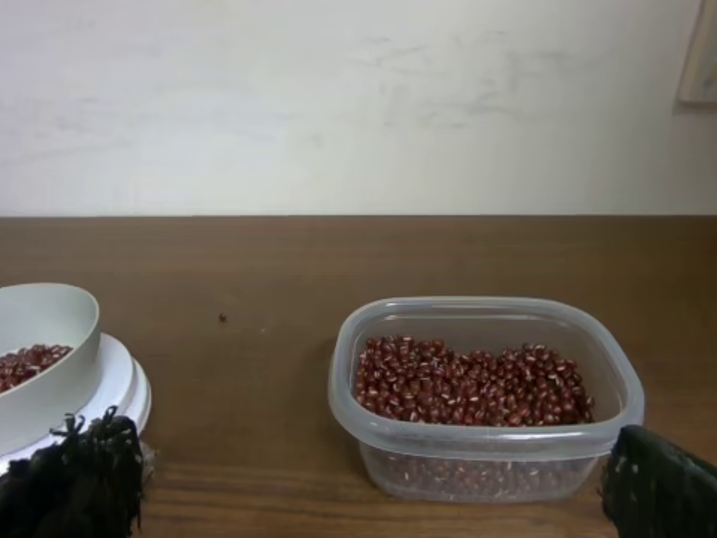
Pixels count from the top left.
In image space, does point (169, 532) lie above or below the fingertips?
below

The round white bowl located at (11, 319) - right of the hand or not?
no

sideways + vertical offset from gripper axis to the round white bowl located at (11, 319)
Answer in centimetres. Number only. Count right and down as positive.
[-24.5, 9.1]

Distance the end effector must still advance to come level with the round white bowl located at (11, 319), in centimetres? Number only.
20.1

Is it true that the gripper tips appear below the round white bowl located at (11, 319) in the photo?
yes

